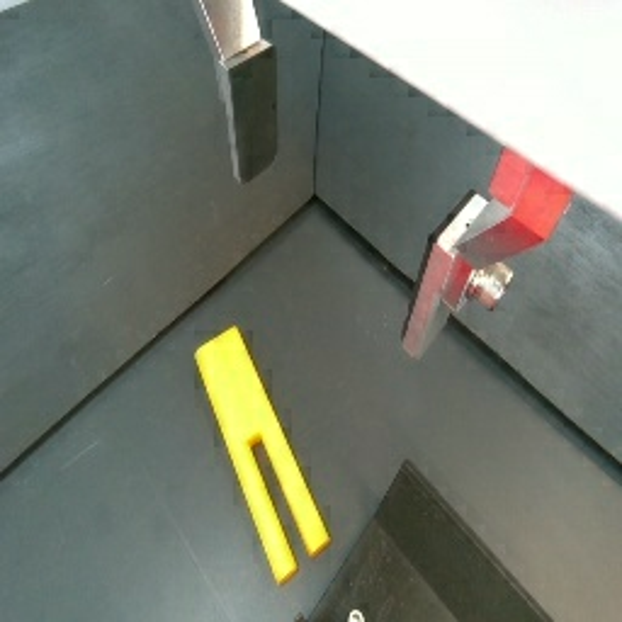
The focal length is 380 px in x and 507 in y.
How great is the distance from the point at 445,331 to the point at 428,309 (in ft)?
0.795

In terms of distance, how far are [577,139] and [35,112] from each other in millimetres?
340

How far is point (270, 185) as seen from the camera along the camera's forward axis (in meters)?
0.383

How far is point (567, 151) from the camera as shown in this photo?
63 mm

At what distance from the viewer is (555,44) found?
59 millimetres

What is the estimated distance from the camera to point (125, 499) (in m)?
0.278

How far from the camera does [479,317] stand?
32.4 centimetres

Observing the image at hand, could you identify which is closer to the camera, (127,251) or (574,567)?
(574,567)

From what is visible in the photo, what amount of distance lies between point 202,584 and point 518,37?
27.5 centimetres

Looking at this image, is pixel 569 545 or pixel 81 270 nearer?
pixel 569 545

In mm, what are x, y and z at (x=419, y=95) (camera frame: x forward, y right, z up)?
(354, 108, 153)

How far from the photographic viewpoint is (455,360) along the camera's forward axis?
0.327 meters

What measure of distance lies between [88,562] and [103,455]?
0.189 feet

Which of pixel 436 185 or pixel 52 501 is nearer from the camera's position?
pixel 52 501

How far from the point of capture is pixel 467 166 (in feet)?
1.086

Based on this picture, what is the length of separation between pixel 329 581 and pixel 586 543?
0.591 ft

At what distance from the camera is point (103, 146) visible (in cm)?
30.4

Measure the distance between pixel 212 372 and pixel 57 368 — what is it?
120mm

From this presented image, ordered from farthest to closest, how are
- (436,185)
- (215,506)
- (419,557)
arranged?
(436,185), (215,506), (419,557)

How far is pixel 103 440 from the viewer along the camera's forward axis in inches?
11.71

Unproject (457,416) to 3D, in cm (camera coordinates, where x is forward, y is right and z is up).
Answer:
(30.4, 12.4, -6.2)

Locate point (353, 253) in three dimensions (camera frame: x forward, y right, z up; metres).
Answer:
(0.383, 0.050, 0.045)

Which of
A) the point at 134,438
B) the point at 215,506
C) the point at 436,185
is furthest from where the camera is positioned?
the point at 436,185
